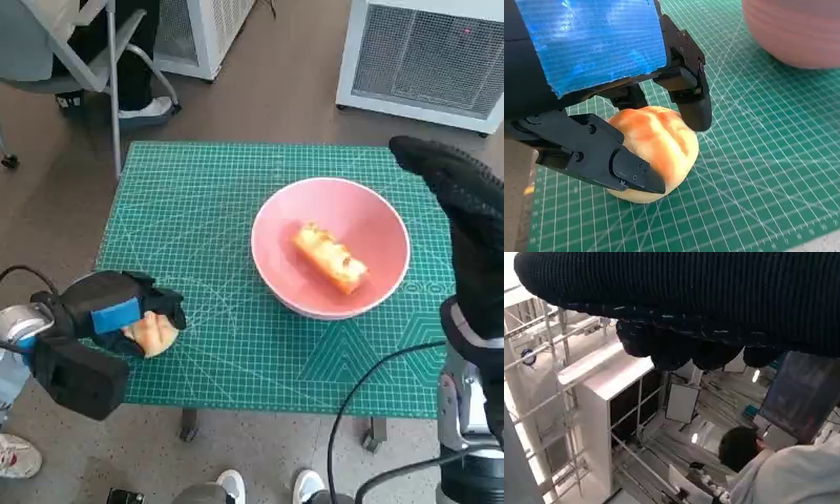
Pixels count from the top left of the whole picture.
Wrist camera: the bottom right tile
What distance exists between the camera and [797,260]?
0.196 feet

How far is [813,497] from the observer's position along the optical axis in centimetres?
101.9

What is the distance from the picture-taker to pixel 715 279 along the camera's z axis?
0.219ft

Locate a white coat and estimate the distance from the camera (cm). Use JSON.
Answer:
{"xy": [812, 489], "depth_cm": 101.0}

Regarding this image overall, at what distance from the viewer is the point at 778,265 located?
6.1 cm

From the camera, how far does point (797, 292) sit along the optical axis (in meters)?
0.061

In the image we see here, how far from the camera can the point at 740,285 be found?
0.065m

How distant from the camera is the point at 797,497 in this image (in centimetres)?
101.0

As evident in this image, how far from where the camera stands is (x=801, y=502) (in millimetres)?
1015
